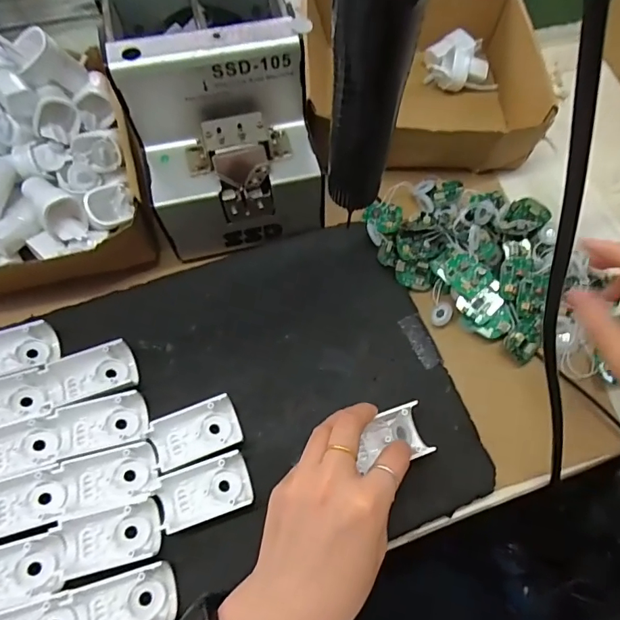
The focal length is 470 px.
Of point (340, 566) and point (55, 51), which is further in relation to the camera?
point (55, 51)

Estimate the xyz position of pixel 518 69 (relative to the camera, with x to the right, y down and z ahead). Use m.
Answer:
(0.202, -0.231, 0.440)

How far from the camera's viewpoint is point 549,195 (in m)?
0.427

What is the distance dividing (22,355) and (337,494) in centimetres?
25.4

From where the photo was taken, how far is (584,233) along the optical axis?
0.416 metres

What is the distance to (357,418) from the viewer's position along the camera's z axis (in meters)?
0.270

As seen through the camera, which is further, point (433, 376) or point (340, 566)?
point (433, 376)

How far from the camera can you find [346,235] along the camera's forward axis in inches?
15.72

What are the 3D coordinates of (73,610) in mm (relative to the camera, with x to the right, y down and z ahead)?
(-140, 179, 287)

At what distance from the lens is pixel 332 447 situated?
261 mm

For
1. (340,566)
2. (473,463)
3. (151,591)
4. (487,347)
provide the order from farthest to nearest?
(487,347), (473,463), (151,591), (340,566)

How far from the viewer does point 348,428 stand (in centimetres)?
26.7

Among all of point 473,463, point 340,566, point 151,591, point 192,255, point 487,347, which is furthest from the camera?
point 192,255

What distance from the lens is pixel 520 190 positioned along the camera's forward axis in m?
0.433

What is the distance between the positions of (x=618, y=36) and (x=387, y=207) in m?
0.336

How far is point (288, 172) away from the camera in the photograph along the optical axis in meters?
0.356

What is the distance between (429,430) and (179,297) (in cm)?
21.9

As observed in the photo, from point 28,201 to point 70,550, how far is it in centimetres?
25.4

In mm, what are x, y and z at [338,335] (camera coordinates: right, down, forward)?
(23, 20, 368)

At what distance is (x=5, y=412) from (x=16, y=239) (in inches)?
5.18

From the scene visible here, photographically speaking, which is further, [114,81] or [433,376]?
[433,376]

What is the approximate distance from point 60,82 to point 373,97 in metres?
0.302

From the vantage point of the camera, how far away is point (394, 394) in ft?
1.132
